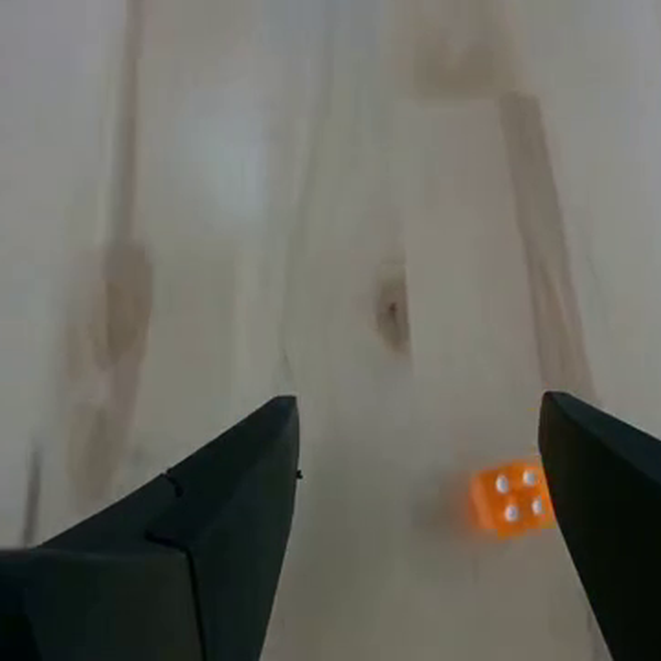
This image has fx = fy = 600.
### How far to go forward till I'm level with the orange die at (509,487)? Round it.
~2 cm

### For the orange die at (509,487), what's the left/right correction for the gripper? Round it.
right: 2 cm

